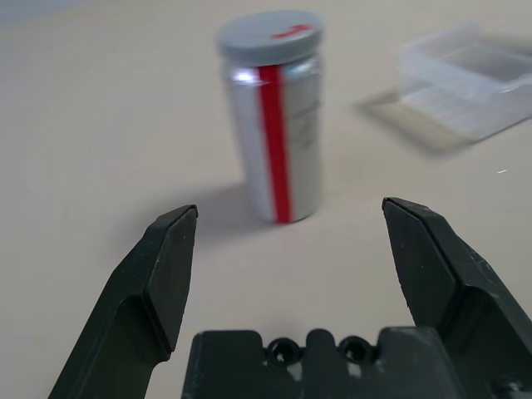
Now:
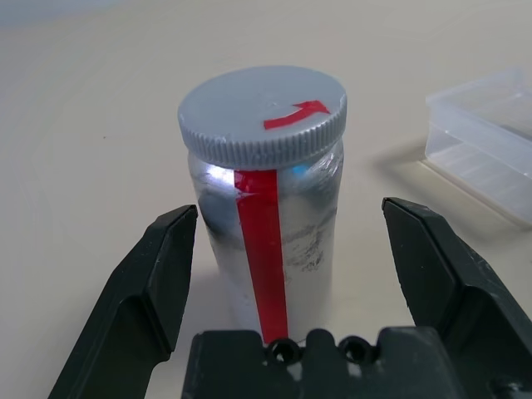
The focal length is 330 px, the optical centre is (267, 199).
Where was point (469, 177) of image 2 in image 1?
[430, 110]
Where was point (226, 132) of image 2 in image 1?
[249, 42]
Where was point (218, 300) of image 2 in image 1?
[236, 203]
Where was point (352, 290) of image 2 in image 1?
[338, 192]
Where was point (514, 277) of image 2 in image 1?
[459, 176]
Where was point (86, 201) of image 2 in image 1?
[120, 146]
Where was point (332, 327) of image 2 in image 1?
[323, 214]
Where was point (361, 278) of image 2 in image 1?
[344, 184]
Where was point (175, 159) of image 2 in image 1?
[189, 112]
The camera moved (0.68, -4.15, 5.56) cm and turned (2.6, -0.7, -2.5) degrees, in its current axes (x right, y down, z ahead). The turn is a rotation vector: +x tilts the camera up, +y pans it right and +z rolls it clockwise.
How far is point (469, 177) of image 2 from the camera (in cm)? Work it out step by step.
Match in image 1: (430, 110)
Lens distortion: small
With the camera's turn undone = (430, 110) rotated by (-2.6, 0.7, 2.5) degrees = (437, 133)
Parallax in y = 133 - 177 = -44 px
Pixels from centre = 133 - 199 = -66 px
Depth = (focal length · move down - pixels from centre · move ahead) / parallax = (330 · (-4.15) - (-66) · 5.56) / (-44) = (-1369.5 - (-366.96)) / (-44) = -1002.54 / (-44) = 22.8 cm
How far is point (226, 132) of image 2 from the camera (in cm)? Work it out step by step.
Match in image 1: (249, 42)
Lens distortion: small
With the camera's turn undone = (249, 42) rotated by (-2.6, 0.7, 2.5) degrees = (260, 60)
Parallax in y = 60 - 132 = -72 px
Pixels from centre = 60 - 199 = -139 px
Depth = (focal length · move down - pixels from centre · move ahead) / parallax = (330 · (-4.15) - (-139) · 5.56) / (-72) = (-1369.5 - (-772.84)) / (-72) = -596.66 / (-72) = 8.3 cm
